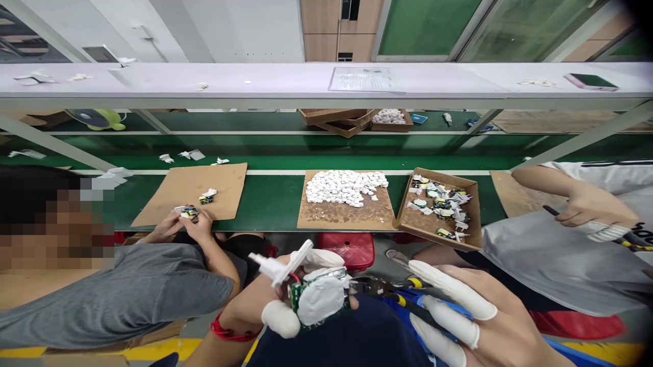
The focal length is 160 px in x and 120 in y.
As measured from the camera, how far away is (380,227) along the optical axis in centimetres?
61.3

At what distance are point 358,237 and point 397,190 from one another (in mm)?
393

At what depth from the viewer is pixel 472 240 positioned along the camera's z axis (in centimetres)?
54.7

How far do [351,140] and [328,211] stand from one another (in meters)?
0.755

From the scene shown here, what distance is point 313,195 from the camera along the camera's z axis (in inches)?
26.30

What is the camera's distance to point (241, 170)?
784 millimetres

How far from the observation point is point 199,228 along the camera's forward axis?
0.526 meters

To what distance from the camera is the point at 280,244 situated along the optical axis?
50.41 inches

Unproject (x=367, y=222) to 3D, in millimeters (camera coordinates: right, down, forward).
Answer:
(172, 206, 623)

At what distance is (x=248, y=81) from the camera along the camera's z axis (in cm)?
49.2

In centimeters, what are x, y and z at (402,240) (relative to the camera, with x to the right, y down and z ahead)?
(59.5, 58.6, 120.1)

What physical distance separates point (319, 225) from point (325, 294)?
1.632 ft

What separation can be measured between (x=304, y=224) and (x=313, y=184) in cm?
21.9

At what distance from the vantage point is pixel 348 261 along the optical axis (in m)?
0.802

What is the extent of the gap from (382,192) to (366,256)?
447mm

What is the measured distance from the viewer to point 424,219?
62.8 centimetres

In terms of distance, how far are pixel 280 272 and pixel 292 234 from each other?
126.2 cm

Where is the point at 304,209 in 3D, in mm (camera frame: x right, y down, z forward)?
(-82, 148, 663)
